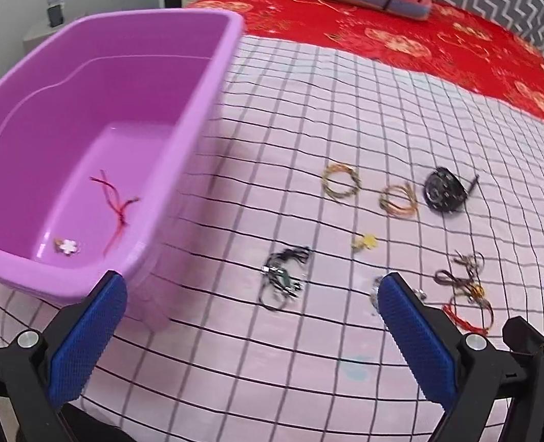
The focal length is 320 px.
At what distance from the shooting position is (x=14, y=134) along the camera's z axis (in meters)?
0.254

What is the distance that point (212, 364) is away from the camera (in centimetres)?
27.8

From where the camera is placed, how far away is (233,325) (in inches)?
11.89

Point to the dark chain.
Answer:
(283, 277)

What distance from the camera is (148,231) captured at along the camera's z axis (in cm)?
14.4

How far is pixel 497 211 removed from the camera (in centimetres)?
42.7

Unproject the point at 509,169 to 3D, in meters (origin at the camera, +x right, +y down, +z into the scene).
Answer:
(0.479, -0.086, 0.491)

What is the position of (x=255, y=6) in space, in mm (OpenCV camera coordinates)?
(-47, -698, 854)

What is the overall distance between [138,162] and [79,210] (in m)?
0.111

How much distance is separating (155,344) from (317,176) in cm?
29.5

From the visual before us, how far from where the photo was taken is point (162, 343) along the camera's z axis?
284 mm

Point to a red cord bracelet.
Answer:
(114, 204)

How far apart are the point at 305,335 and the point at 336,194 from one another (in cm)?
19.1

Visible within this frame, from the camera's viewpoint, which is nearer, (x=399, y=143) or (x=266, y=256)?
(x=266, y=256)

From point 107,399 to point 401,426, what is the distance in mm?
293

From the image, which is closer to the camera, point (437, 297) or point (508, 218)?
point (437, 297)

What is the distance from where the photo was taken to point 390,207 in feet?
1.352

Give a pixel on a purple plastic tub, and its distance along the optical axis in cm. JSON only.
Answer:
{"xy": [13, 130], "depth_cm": 25.1}

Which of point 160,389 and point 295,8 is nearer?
point 160,389

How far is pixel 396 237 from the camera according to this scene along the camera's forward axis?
1.265 feet
